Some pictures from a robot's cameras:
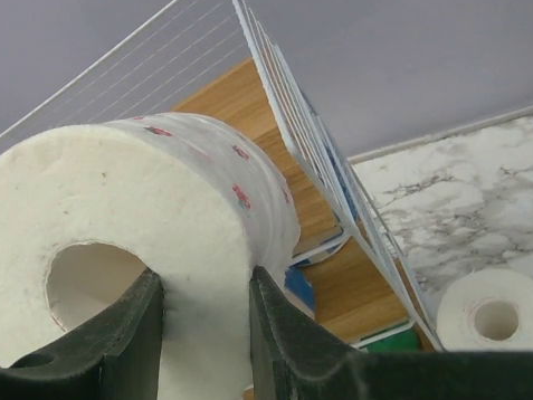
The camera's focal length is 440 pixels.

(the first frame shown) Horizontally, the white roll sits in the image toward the right.
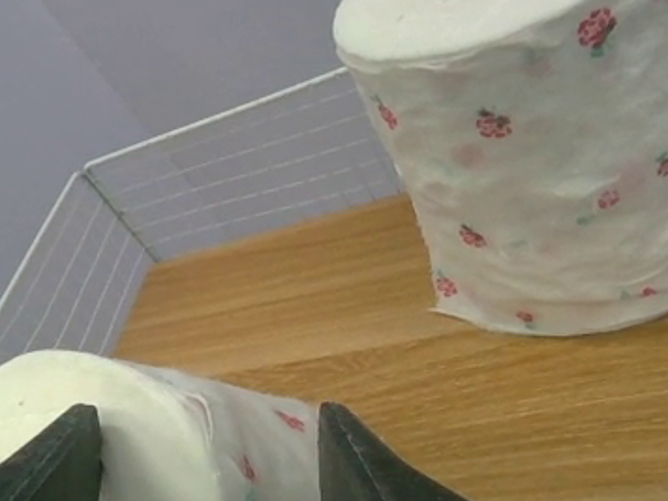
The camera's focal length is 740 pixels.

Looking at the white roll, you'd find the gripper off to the left in this shot.
